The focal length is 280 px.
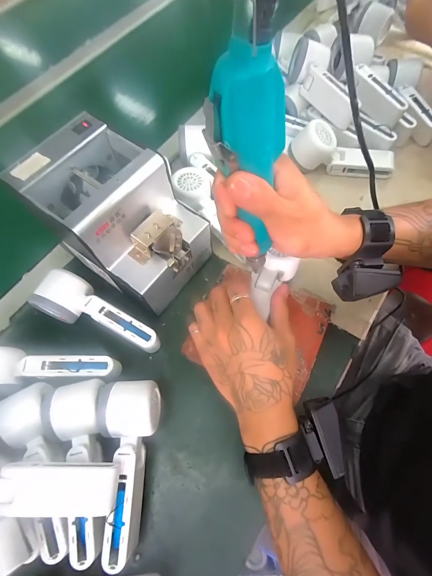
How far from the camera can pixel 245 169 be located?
0.661ft

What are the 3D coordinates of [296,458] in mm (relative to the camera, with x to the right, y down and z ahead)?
(70, 149, 235)

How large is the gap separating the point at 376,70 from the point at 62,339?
0.656 m

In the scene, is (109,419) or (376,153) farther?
(376,153)

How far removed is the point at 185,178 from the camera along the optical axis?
421 mm

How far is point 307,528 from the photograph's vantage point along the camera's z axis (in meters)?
0.218

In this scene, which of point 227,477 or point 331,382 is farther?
point 331,382

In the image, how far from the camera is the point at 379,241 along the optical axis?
0.269 m

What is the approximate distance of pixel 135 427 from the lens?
11.61 inches

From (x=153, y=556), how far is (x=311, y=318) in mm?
300

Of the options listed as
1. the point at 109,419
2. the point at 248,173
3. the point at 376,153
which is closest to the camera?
the point at 248,173

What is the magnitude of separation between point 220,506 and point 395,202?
48.3cm

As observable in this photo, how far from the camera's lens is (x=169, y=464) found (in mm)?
310

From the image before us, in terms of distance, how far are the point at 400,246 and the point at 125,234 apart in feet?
0.972

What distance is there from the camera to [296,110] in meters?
0.484

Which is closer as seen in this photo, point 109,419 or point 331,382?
point 109,419

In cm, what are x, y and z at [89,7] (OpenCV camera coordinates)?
(-41.9, -93.1, 103.2)

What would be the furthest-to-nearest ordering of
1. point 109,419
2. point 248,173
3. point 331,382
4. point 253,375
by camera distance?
point 331,382
point 109,419
point 253,375
point 248,173

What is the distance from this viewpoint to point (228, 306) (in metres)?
0.287

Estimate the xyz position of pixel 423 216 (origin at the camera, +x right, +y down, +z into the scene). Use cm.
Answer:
(21.1, -7.1, 28.3)

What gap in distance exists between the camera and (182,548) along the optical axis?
0.269m

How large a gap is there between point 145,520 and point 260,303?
0.857ft

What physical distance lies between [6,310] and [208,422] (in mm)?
317
